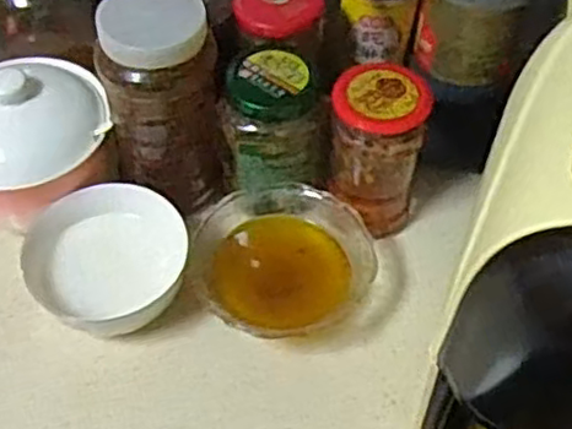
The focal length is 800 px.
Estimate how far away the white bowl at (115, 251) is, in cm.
55.5
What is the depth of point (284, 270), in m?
0.54
